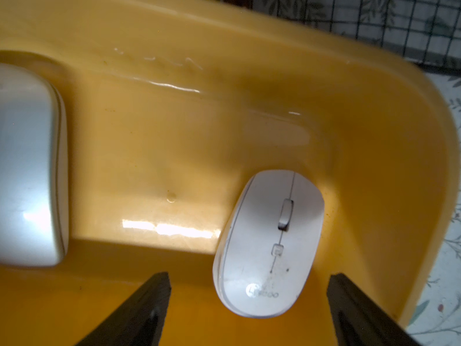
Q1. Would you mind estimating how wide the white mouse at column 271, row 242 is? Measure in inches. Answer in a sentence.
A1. The span of the white mouse at column 271, row 242 from edge to edge is 2 in.

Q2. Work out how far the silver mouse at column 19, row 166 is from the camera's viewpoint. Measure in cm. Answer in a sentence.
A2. Measured from the camera, the silver mouse at column 19, row 166 is 9 cm away.

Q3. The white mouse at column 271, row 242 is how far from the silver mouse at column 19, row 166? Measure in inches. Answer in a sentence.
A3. In the real scene, the silver mouse at column 19, row 166 and the white mouse at column 271, row 242 are separated by 5 in, point to point.

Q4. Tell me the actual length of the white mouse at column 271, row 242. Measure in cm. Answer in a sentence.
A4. The length of the white mouse at column 271, row 242 is about 9 cm.

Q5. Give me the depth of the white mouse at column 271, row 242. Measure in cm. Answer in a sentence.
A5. From where the picture was taken, the white mouse at column 271, row 242 is about 12 cm away.

